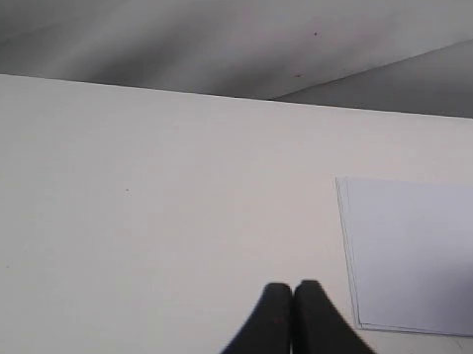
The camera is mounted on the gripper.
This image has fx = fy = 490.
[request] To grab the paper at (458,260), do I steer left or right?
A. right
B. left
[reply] A.
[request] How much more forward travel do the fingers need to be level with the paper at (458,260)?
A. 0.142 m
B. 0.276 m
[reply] B.
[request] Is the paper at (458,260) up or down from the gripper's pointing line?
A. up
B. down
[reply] B.
